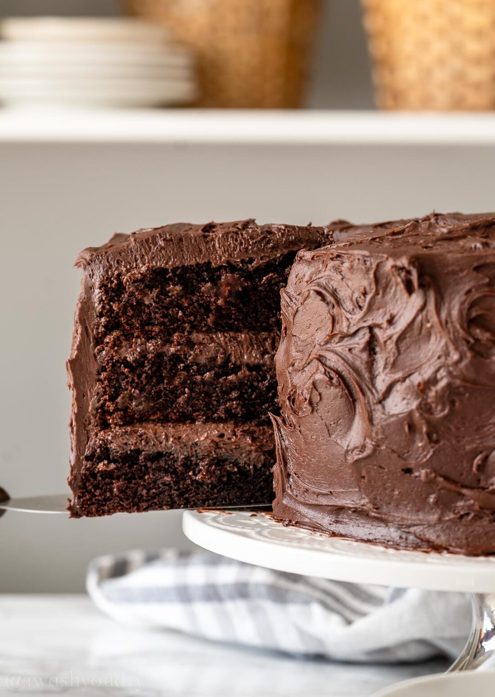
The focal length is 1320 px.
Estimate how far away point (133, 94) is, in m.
0.628
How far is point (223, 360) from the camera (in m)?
0.582
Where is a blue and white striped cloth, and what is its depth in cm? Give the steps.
Position in the image: (279, 608)
Endpoints: (87, 580), (465, 633)
Span in pixels = √((465 - 87)² + (633 - 580)²) = 382 px
True span ≈ 18.6 cm
Distance from the camera = focal length × true span / span in pixels = 1320 × 18.6 / 382 = 64.3 cm
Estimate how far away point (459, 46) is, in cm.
61.3
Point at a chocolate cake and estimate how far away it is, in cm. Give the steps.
Position in the image: (178, 366)
Endpoints: (137, 509), (218, 224)
Span in pixels = √((218 - 137)² + (509 - 224)²) = 296 px
True span ≈ 13.0 cm
Distance from the camera = focal length × true span / span in pixels = 1320 × 13.0 / 296 = 58.0 cm
